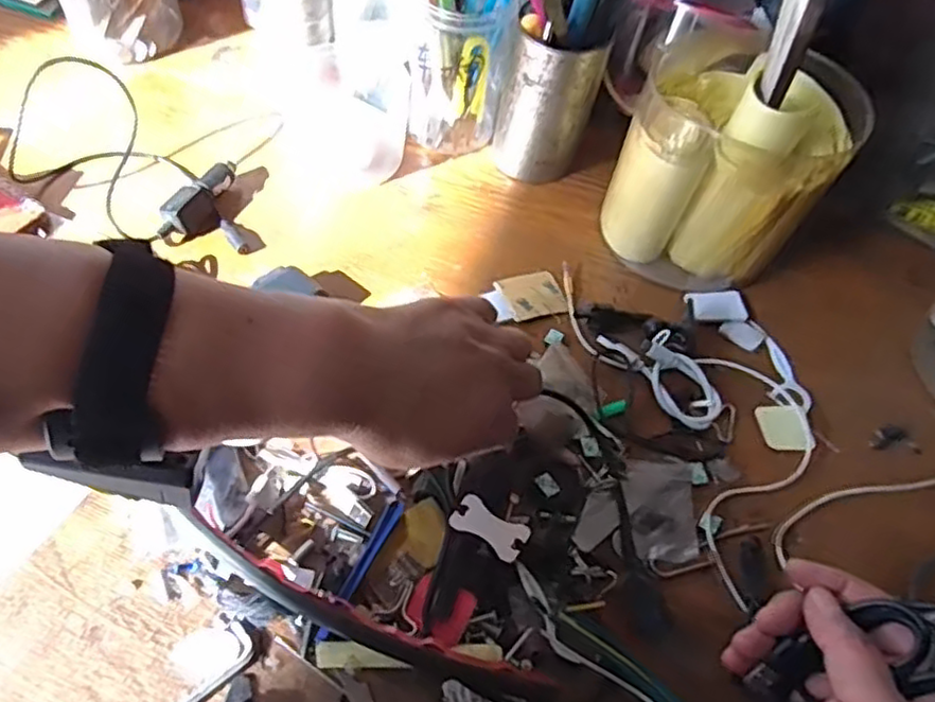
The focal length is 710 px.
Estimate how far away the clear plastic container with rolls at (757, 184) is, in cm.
48.8
